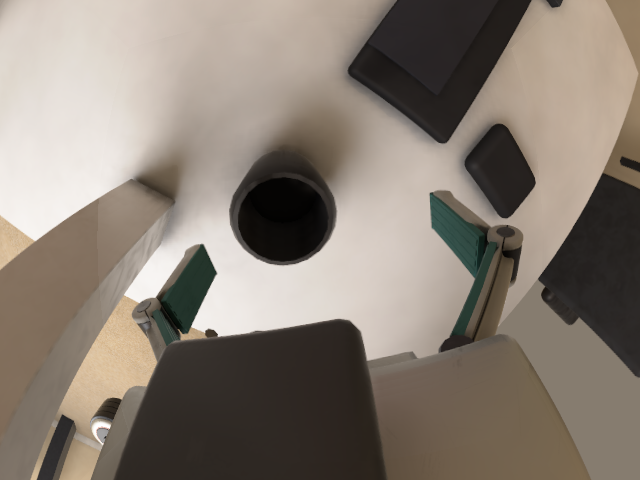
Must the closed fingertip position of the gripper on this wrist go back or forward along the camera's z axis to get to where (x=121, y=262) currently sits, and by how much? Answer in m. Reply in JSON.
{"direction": "forward", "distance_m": 0.021}

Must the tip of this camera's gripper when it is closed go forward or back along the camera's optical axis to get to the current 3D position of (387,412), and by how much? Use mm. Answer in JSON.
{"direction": "back", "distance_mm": 131}

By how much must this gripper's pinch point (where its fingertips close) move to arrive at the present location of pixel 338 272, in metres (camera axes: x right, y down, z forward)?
(0.028, 0.049, 0.220)

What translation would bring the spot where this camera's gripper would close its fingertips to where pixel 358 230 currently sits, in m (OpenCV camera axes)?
(0.052, -0.009, 0.195)

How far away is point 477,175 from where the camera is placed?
0.327 meters

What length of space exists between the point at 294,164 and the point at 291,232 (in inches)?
3.73

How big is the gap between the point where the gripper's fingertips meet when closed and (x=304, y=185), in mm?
152

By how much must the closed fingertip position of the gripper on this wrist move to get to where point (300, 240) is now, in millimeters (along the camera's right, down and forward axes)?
(-17, 4, 106)

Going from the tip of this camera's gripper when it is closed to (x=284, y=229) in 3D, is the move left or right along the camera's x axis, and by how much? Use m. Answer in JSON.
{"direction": "left", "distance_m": 0.037}

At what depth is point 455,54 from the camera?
0.834 feet

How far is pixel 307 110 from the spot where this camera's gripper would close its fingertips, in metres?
0.187

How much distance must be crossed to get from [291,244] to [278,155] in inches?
3.51

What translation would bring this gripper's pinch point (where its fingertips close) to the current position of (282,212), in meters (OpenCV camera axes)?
(-0.041, -0.028, 0.150)

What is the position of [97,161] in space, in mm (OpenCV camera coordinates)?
(-287, -101, 277)

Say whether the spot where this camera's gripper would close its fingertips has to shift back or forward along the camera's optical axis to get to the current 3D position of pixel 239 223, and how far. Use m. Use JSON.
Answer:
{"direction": "forward", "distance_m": 0.063}

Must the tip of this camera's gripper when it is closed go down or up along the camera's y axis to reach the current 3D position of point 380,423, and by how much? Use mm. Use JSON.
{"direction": "down", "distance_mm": 34}

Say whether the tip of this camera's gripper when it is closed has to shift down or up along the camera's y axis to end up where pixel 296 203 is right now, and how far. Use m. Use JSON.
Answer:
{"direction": "up", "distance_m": 0.038}

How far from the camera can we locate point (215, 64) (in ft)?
0.841

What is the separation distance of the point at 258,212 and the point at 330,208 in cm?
11.8

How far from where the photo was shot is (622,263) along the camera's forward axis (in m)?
0.467
